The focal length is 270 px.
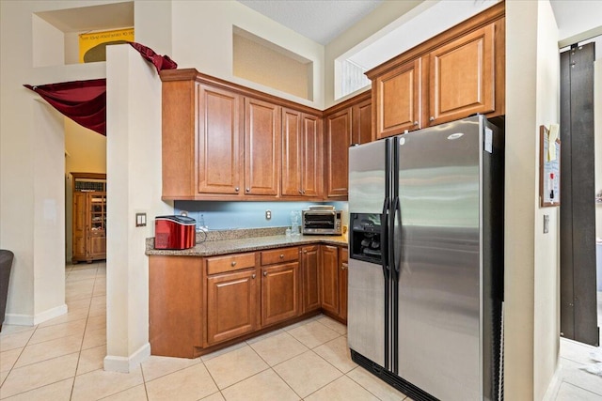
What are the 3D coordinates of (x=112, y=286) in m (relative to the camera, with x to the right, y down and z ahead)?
(-1.45, 0.67, 2.04)

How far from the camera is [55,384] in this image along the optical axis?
1.86 metres

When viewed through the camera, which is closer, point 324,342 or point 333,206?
point 324,342

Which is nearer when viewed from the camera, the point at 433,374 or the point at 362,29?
the point at 433,374

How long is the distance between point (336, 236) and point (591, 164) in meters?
2.22

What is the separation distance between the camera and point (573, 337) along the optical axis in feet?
7.22

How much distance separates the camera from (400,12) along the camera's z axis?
2.89 meters

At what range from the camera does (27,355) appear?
7.30ft

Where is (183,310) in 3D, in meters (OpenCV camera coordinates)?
(-0.96, 0.90, 2.18)

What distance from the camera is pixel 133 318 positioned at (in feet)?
6.72

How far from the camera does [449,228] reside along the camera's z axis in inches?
59.4

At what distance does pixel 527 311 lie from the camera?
55.9 inches

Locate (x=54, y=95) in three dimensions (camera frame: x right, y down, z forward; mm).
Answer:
(-2486, -1061, 2672)

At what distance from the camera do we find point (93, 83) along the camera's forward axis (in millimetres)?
2598

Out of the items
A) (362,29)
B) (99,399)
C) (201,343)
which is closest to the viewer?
(99,399)

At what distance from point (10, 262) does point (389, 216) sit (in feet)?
12.2

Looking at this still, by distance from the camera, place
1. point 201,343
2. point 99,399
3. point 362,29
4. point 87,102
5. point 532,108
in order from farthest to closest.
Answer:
1. point 362,29
2. point 87,102
3. point 201,343
4. point 99,399
5. point 532,108

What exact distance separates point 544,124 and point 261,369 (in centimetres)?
248

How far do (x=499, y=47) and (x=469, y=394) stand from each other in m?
1.98

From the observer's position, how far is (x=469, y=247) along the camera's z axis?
4.68 ft

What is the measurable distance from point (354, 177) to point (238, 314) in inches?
61.0

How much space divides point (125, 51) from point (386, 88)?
2056 millimetres

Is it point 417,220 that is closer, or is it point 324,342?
point 417,220
